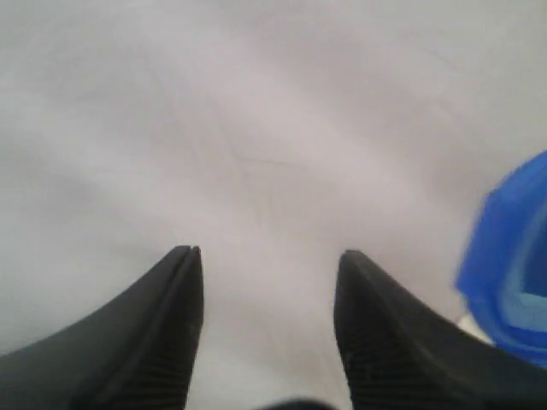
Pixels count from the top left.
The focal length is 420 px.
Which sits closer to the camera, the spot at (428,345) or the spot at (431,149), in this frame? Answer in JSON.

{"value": "spot at (428,345)"}

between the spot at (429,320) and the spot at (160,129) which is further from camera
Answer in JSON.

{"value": "spot at (160,129)"}

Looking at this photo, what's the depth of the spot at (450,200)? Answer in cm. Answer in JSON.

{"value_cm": 46.9}

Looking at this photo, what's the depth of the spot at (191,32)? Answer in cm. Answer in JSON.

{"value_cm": 39.5}

